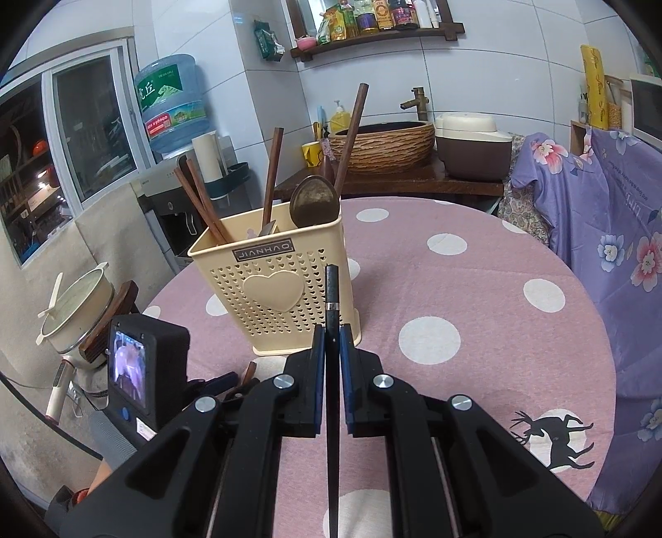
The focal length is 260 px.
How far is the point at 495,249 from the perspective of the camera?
356 millimetres

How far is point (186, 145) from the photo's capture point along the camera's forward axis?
751 millimetres

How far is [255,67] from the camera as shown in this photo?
2.318ft

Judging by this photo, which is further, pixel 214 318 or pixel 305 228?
pixel 214 318

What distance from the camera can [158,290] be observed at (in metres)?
0.943

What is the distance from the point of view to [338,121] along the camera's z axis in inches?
39.16

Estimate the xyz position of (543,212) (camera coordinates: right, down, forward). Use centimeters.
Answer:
(57.4, -15.1, 50.0)

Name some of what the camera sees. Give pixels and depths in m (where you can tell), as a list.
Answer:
- dark spoon (314,203): 0.182 m
- holder (272,289): 0.224 m
- black chopstick (331,298)

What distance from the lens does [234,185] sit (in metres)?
0.824

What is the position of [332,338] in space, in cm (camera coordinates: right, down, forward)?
(0.0, 3.2, 11.2)

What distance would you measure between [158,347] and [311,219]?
5.51 inches

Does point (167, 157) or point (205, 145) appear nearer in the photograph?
point (205, 145)

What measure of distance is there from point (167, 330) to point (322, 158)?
1.066m

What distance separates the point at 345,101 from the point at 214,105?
57.9cm

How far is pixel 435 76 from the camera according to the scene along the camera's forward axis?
775 millimetres

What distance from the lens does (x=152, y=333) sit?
4.76 inches

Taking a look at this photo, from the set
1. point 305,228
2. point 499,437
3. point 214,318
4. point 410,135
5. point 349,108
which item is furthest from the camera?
point 349,108

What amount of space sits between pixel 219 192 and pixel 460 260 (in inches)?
29.71
